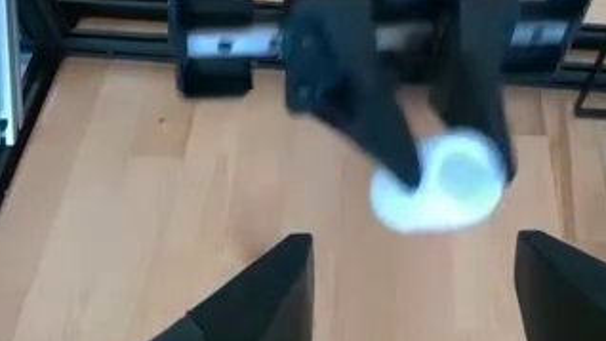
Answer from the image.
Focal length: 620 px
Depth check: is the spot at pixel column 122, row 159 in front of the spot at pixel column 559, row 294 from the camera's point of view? No.
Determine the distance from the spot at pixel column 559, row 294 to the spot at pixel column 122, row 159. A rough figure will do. Roughly 51 centimeters.
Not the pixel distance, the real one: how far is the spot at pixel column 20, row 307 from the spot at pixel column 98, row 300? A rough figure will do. Roughly 6 centimeters.
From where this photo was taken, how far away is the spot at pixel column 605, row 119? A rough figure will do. Roughly 56 centimeters.
